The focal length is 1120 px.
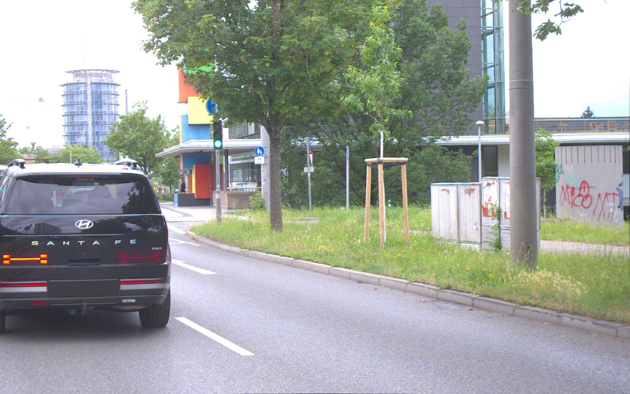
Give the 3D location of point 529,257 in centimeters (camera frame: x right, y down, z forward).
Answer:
(301, 89, 1565)

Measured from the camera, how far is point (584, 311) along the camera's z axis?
11.6 meters

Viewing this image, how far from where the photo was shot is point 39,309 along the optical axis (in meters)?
10.0

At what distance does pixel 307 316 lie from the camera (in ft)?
42.2

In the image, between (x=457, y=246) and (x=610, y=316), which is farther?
(x=457, y=246)

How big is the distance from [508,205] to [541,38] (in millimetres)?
4037

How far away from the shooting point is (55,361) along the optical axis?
959 cm

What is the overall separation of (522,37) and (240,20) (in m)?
12.8

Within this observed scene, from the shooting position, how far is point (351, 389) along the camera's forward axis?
820 cm

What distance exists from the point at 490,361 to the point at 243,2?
17298mm

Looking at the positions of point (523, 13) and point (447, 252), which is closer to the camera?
point (523, 13)

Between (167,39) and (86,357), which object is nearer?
(86,357)

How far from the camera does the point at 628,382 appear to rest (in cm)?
844

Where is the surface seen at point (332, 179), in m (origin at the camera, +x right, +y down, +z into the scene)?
(0.84, -0.58, 48.60)

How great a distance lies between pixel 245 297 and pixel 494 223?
6.24 meters

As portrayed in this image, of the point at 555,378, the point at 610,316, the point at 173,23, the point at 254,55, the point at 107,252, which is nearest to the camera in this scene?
the point at 555,378

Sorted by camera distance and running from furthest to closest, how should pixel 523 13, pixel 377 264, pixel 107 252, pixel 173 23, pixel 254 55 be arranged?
pixel 173 23 > pixel 254 55 > pixel 377 264 > pixel 523 13 > pixel 107 252

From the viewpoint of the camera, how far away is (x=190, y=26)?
2939 cm

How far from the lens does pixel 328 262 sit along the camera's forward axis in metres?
19.2

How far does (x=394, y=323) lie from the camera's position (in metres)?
12.1

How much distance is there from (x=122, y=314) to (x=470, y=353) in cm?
334

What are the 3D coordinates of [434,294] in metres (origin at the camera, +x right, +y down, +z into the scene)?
(1.59, 1.31, 14.71)

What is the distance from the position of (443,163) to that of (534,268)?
36.4 m
